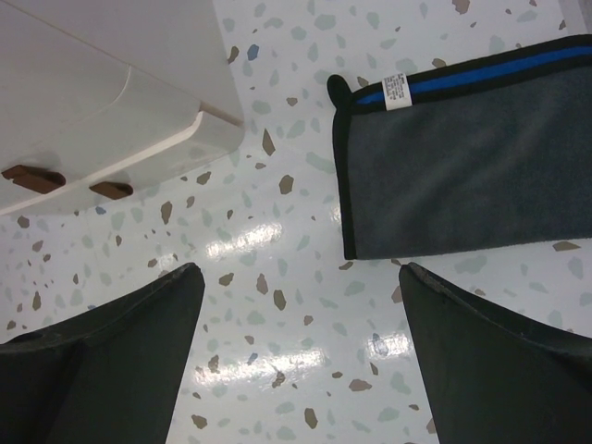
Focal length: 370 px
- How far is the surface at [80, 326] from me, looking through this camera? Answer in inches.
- I'd say 3.2 in.
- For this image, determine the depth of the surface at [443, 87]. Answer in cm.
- Somewhere near 29.8 cm.
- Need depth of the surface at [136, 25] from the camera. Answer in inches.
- Maybe 9.2 in.
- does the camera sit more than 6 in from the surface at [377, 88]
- Yep.
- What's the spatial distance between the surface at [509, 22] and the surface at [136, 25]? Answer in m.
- The distance is about 0.281 m.
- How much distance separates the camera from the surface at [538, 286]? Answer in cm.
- Close to 29.1 cm.
